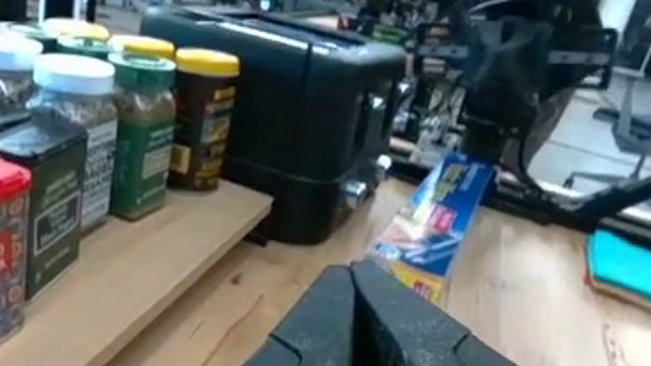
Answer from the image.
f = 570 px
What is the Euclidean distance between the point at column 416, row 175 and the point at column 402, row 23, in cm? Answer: About 184.5 centimetres
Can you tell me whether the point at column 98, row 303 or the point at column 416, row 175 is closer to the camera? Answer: The point at column 98, row 303
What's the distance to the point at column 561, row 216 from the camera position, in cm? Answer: About 72.5 centimetres
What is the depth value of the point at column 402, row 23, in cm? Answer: About 246.6 centimetres
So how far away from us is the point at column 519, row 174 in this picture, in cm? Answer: About 75.0 centimetres
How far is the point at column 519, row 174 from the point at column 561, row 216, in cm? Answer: About 7.3 centimetres
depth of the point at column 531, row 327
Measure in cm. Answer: About 47.2 centimetres
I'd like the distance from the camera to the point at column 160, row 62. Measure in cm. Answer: About 37.6 centimetres
